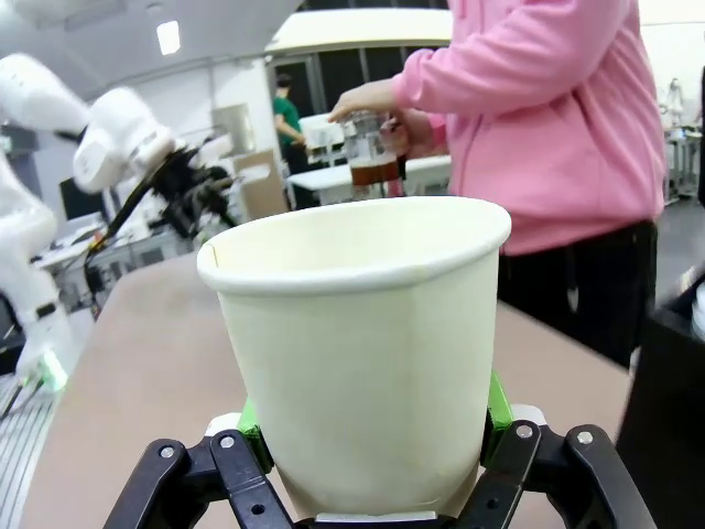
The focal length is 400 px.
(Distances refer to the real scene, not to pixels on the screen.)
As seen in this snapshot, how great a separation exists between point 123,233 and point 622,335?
2.358 metres

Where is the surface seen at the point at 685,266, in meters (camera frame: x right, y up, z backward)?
(2.376, 0.048, -2.153)

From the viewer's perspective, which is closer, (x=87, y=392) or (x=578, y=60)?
(x=578, y=60)

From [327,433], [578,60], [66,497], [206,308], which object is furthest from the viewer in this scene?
[206,308]

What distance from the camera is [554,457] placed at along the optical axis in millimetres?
88

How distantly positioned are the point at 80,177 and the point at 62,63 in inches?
174.40

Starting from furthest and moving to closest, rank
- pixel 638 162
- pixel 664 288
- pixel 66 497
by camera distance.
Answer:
pixel 664 288 > pixel 638 162 > pixel 66 497

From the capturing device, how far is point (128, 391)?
44.2 cm

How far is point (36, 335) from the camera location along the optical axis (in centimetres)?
68.0

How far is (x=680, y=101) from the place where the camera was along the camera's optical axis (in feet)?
10.148

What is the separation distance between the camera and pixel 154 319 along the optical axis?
0.647 meters

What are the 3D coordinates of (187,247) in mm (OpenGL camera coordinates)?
(-964, 149, -2211)

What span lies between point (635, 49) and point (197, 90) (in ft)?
21.310

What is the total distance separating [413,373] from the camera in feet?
0.250

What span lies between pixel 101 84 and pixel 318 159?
3.636m

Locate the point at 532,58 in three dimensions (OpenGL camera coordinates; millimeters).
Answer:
(199, 237, -369)

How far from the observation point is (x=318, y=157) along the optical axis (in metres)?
5.391

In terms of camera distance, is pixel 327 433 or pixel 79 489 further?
pixel 79 489

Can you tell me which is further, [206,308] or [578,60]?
[206,308]

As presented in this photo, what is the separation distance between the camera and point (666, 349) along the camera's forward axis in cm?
15.6

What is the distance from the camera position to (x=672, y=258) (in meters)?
2.296

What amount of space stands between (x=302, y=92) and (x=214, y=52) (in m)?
1.603

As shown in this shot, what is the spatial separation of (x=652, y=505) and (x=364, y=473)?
0.224 metres
